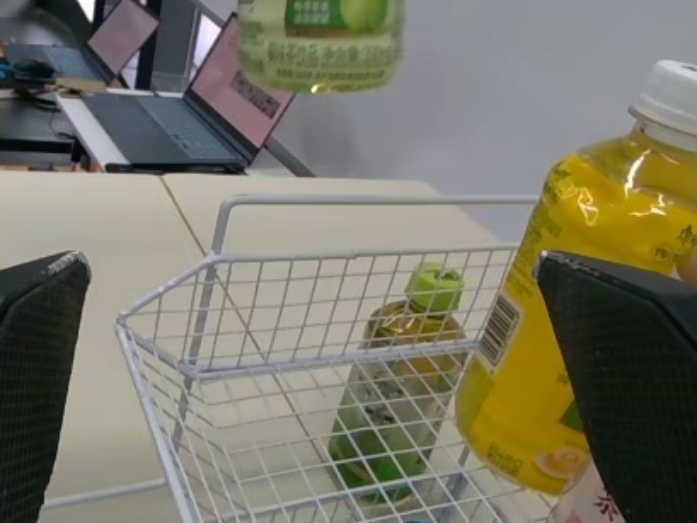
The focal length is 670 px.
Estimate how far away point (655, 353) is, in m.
0.074
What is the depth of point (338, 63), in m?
0.213
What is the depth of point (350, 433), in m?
0.357
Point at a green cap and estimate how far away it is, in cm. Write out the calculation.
Location: (435, 288)
Edge pixels: (409, 282), (459, 296)
Size in the image = sqrt((459 - 409)**2 + (296 - 282)**2) = 52 px
Physical size ~ 2.8 cm
Depth = focal length * physical size / size in the image = 670 * 2.8 / 52 = 36.1 cm
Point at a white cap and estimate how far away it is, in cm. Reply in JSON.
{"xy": [689, 97], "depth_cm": 18.2}
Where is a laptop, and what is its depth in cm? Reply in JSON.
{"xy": [207, 130], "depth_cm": 119.4}
